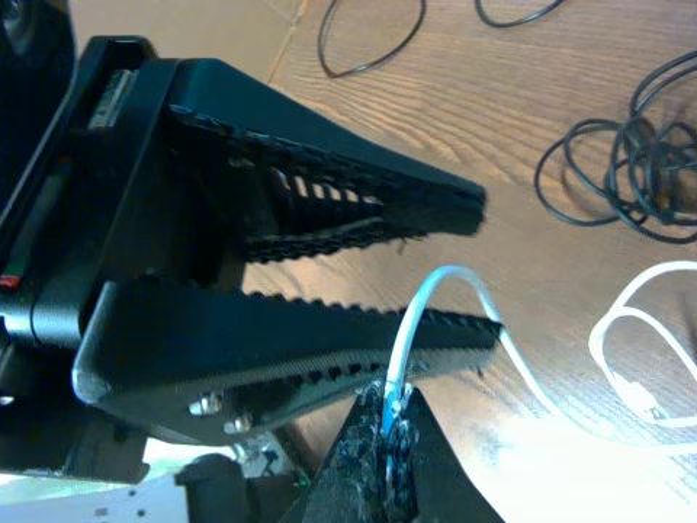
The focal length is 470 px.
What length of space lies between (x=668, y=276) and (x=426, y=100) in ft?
1.125

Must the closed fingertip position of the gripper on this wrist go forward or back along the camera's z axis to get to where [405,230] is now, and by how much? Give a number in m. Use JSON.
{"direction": "forward", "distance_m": 0.042}

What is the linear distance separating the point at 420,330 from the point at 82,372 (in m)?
0.062

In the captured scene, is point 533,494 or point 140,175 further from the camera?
point 533,494

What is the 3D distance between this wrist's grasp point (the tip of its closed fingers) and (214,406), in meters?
0.042

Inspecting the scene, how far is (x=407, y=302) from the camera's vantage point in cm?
51.0

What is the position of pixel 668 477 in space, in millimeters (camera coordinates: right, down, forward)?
(218, 147, 304)

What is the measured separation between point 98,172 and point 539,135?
428 mm

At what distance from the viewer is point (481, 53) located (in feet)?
1.710

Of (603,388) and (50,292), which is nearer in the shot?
(50,292)

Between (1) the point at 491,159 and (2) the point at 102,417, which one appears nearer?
(2) the point at 102,417

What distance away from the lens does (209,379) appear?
0.087 meters

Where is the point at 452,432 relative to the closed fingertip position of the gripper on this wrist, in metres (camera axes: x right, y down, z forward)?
(0.091, 0.124, 0.338)

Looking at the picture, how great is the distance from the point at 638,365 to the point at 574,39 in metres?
0.310

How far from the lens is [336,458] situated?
0.067m

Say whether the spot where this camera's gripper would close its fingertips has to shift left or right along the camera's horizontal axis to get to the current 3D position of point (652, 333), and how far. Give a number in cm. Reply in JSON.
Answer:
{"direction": "right", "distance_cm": 21.9}

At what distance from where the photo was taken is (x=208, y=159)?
0.391ft

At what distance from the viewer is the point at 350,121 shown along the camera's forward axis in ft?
2.190

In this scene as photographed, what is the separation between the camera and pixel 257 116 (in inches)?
4.35

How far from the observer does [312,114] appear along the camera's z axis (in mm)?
114

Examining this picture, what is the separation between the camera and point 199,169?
0.123m

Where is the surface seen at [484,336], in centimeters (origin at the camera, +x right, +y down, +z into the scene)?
(3.1, 1.7, 10.4)

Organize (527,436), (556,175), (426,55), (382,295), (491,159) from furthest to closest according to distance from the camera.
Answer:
(426,55)
(382,295)
(491,159)
(556,175)
(527,436)

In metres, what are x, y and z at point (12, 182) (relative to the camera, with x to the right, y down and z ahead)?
(-0.063, -0.015, 0.092)

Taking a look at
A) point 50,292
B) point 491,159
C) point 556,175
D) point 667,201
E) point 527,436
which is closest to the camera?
point 50,292

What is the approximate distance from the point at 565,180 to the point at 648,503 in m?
0.260

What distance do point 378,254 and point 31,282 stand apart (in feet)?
1.580
